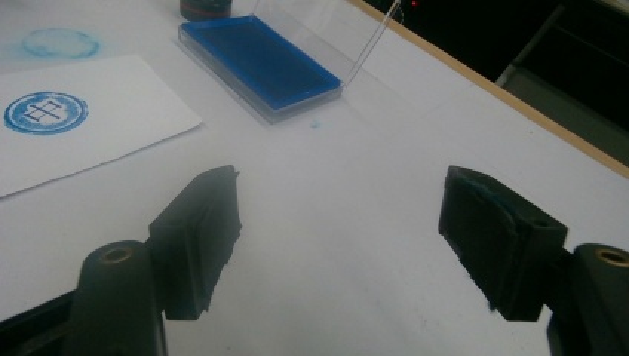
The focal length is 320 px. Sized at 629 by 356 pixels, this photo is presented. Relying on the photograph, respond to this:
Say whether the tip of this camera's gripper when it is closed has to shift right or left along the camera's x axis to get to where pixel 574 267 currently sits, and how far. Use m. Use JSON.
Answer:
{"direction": "right", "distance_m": 0.042}

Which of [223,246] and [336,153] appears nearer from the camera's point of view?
[223,246]

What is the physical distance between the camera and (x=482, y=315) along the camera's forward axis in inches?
7.54

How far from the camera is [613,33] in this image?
3.962 ft

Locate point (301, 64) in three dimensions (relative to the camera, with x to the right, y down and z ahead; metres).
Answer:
(-0.011, -0.106, 0.301)

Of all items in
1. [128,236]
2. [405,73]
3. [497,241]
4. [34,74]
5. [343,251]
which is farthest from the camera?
[405,73]

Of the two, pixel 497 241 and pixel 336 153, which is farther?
pixel 336 153

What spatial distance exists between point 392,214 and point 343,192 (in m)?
0.04

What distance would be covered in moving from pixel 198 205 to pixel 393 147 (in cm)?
22.8

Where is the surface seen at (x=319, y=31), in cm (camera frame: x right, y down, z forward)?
(0.7, -18.0, 39.6)

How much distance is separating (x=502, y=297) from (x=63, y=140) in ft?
0.77

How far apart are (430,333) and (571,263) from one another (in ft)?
0.43

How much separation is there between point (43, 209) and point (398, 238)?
0.20 m

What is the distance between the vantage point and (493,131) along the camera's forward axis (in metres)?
0.35

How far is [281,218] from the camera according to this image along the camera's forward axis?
0.652ft

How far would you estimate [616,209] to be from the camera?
1.015 feet

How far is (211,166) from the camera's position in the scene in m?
0.21

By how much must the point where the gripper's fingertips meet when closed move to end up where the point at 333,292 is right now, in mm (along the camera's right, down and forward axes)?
(2, 56, 63)

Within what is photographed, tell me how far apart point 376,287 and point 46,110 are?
233mm

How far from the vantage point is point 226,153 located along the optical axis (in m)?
0.22

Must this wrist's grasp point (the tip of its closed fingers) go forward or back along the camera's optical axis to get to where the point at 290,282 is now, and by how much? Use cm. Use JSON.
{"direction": "forward", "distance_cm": 6.1}

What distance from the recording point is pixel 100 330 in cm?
4.8

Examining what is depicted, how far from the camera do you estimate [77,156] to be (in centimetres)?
18.8

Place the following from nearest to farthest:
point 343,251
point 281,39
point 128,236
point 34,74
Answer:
1. point 128,236
2. point 343,251
3. point 34,74
4. point 281,39

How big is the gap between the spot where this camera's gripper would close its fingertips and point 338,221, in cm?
10.0

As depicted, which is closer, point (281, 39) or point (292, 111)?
point (292, 111)

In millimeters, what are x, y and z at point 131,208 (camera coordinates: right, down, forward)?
(-100, 17, 176)
